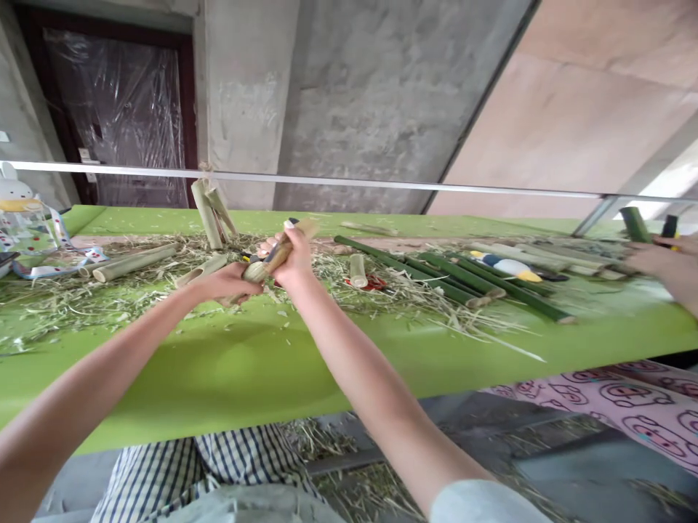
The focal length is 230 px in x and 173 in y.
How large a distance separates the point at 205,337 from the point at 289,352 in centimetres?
11.7

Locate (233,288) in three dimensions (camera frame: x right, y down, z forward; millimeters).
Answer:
(-147, 49, 282)

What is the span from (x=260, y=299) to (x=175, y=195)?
80.61 inches

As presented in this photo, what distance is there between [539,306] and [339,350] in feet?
1.62

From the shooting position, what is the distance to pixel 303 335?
1.113 feet

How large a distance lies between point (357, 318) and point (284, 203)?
2247 mm

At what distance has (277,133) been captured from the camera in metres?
1.55

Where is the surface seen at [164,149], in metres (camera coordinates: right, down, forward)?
(-1.378, -1.199, 1.439)

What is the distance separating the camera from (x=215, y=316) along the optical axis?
0.32 meters

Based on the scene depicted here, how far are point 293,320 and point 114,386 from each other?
245 mm

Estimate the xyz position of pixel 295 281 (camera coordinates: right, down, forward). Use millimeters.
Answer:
(-72, 37, 329)

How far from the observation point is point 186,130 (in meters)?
1.44

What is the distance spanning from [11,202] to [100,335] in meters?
0.46

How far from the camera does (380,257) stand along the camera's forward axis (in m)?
0.77

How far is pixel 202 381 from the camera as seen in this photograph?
23.6 centimetres

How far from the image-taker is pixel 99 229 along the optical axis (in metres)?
0.56

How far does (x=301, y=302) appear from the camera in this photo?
32.4 cm

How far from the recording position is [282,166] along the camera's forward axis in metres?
2.16
